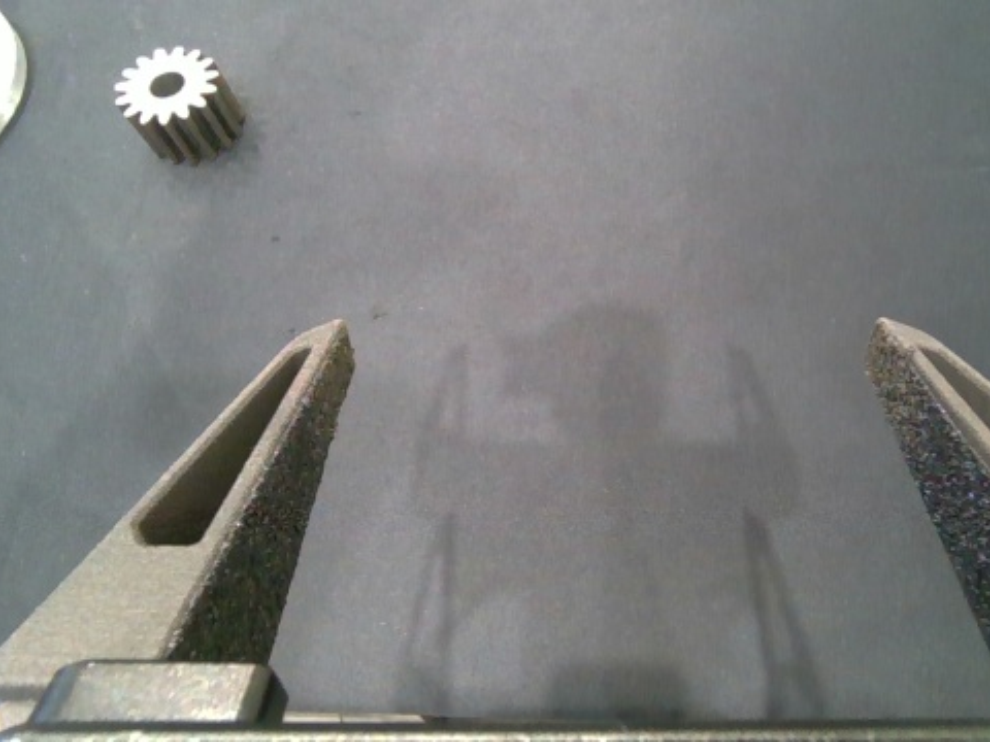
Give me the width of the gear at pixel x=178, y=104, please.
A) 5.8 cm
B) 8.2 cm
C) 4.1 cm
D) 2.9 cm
C
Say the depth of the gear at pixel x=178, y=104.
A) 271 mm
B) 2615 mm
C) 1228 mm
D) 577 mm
A
